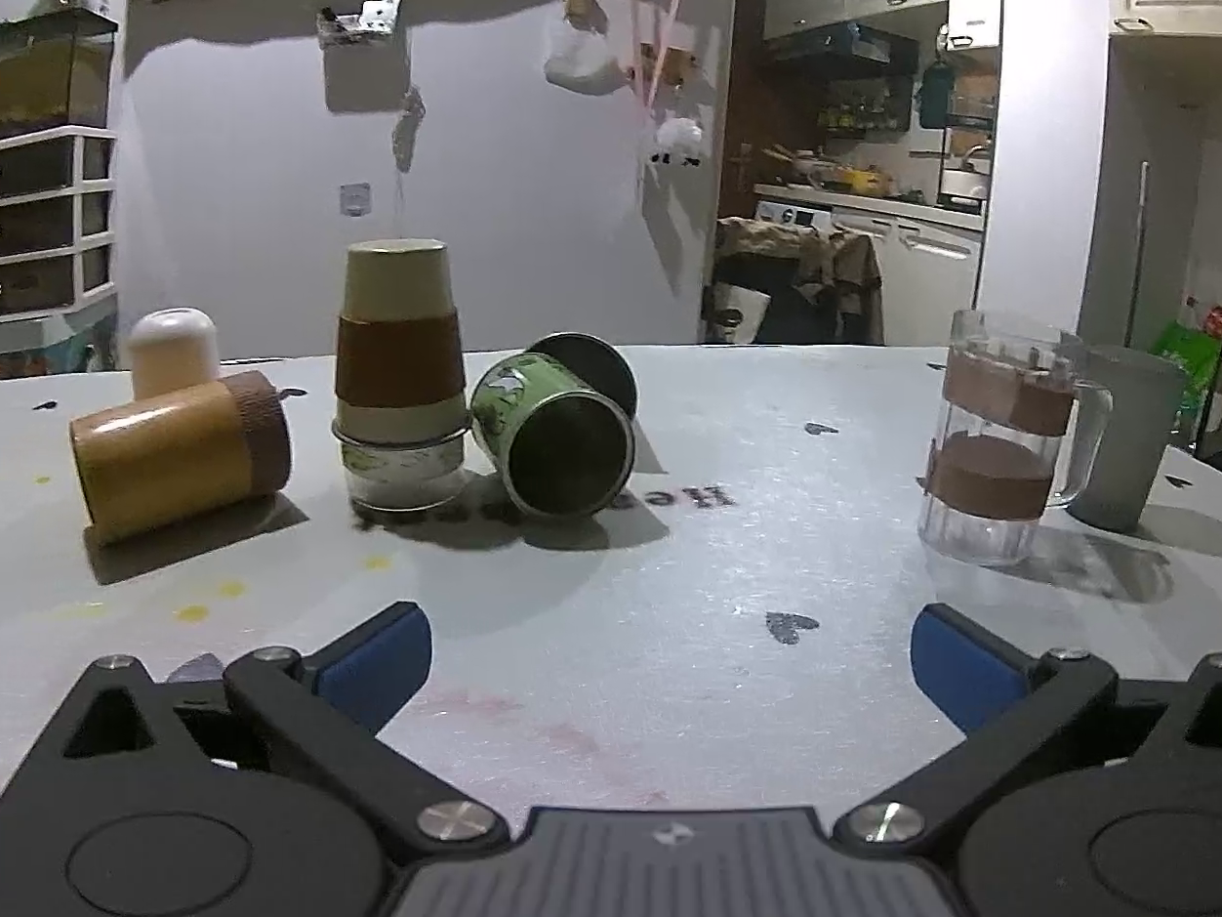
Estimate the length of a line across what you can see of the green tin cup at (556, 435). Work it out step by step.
Actual span ≈ 10.3 cm
Endpoints: (510, 357), (600, 510)
Span in pixels = √((600 - 510)² + (510 - 357)²) = 178 px
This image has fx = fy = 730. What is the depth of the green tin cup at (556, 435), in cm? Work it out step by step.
Depth = focal length × actual span / span in pixels = 730 × 10.3 / 178 = 42.2 cm
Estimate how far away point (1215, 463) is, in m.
1.38
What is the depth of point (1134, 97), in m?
1.49
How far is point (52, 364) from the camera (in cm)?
78.0
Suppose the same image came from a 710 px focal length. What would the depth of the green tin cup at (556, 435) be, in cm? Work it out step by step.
Depth = focal length × actual span / span in pixels = 710 × 10.3 / 178 = 41.1 cm
